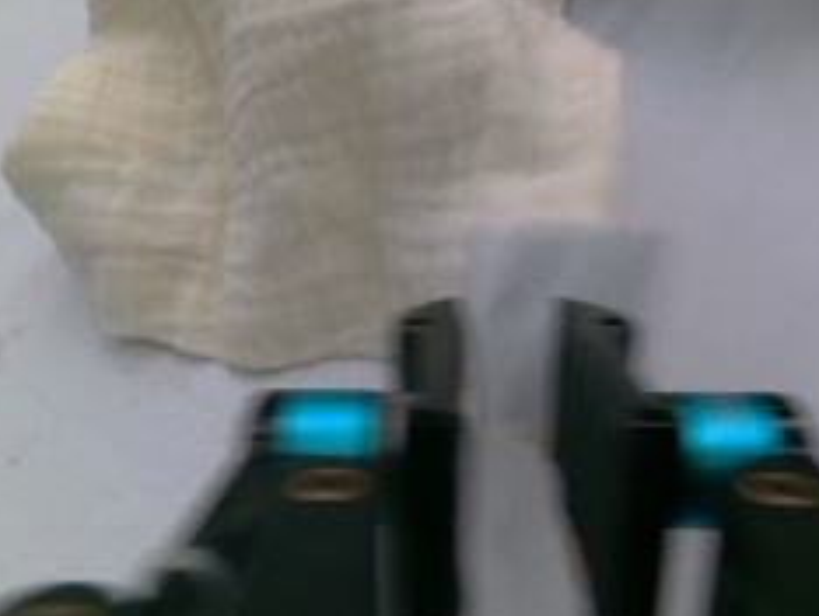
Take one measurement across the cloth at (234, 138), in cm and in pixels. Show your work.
Actual span ≈ 15.8 cm
Edge pixels: (15, 138), (617, 138)
Span in pixels = 617 − 15 = 602 px
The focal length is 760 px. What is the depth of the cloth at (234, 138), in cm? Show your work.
Distance = focal length × actual span / span in pixels = 760 × 15.8 / 602 = 19.9 cm
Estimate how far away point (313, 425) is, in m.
0.083
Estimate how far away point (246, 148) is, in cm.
19.3
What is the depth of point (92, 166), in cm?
20.5
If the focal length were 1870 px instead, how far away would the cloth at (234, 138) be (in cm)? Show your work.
Distance = focal length × actual span / span in pixels = 1870 × 15.8 / 602 = 49.1 cm
